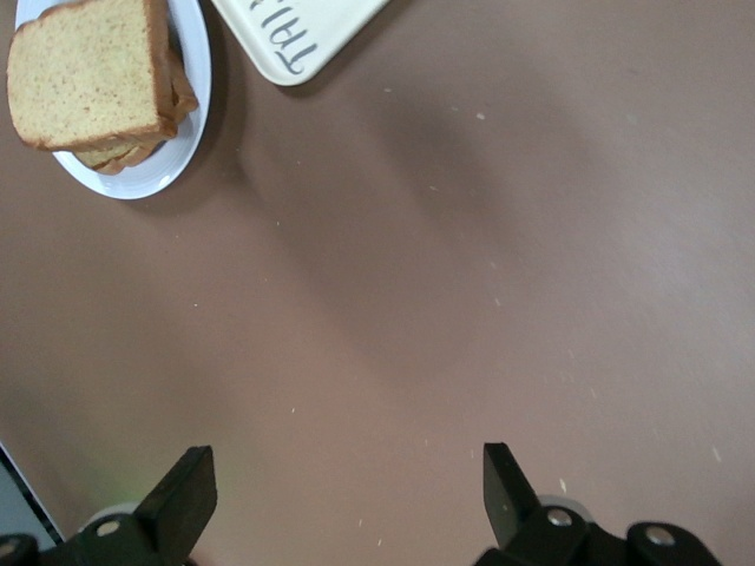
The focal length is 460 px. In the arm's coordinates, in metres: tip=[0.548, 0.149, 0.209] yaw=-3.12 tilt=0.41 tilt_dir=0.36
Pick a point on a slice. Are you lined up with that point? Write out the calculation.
Slice: pixel (87, 65)
Spot straight below the gripper: (467, 297)
Gap right in the image ≈ -0.283 m
Gap up in the image ≈ 0.179 m
Image right, in the arm's axes = (cos(yaw), sin(yaw)) = (cos(-3.12), sin(-3.12)) = (-1.000, -0.022)
Image up, in the arm's axes = (-sin(yaw), cos(yaw)) = (0.022, -1.000)
Move = gap right × image right + gap up × image up = -0.283 × (-1.000, -0.022) + 0.179 × (0.022, -1.000) = (0.287, -0.173) m
Goal = tip + move = (0.548, 0.149) + (0.287, -0.173) = (0.835, -0.024) m
Length of the move = √(0.287² + (-0.173)²) = 0.335 m
Lined up (within 0.02 m)? 0.335 ≥ 0.02, so no
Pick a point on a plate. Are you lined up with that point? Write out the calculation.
Plate: pixel (145, 179)
Spot straight below the gripper: (467, 297)
Gap right in the image ≈ -0.285 m
Gap up in the image ≈ 0.092 m
Image right, in the arm's axes = (cos(yaw), sin(yaw)) = (cos(-3.12), sin(-3.12)) = (-1.000, -0.022)
Image up, in the arm's axes = (-sin(yaw), cos(yaw)) = (0.022, -1.000)
Move = gap right × image right + gap up × image up = -0.285 × (-1.000, -0.022) + 0.092 × (0.022, -1.000) = (0.287, -0.086) m
Goal = tip + move = (0.548, 0.149) + (0.287, -0.086) = (0.835, 0.063) m
Length of the move = √(0.287² + (-0.086)²) = 0.300 m
Lined up (within 0.02 m)? 0.300 ≥ 0.02, so no
